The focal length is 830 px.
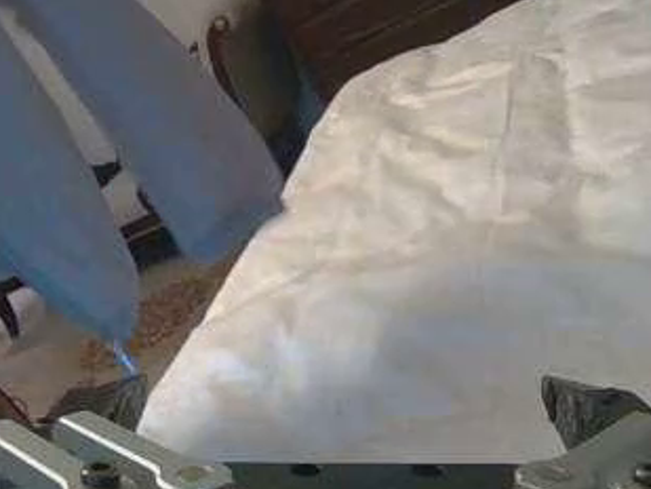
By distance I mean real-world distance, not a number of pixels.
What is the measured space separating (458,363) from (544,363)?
0.075 meters

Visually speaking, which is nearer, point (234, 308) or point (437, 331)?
point (437, 331)

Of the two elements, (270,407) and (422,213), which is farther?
(422,213)

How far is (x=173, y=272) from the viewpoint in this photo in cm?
356.0

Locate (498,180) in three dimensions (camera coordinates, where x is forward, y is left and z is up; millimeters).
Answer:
(914, -190, 71)

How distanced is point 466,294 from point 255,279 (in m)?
0.361

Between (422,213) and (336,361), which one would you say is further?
(422,213)

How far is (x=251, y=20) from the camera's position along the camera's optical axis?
128.32 inches

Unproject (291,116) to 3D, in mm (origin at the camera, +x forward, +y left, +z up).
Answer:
(3628, 151, 564)

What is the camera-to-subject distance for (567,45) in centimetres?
122.6

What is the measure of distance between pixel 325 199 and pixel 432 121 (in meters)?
0.208

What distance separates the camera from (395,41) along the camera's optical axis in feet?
10.438

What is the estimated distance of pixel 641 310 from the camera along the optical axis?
0.602 meters

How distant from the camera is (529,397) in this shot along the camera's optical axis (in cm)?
58.3

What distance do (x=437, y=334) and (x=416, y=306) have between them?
0.055 meters

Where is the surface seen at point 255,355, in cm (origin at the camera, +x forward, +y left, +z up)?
(85.0, 7.2, -11.3)

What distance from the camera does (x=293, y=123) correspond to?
3675 mm

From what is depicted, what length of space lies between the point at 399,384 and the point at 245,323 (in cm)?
27.4

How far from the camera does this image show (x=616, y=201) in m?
0.746

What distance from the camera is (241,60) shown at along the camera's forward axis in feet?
10.527

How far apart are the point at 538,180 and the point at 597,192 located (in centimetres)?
9.8
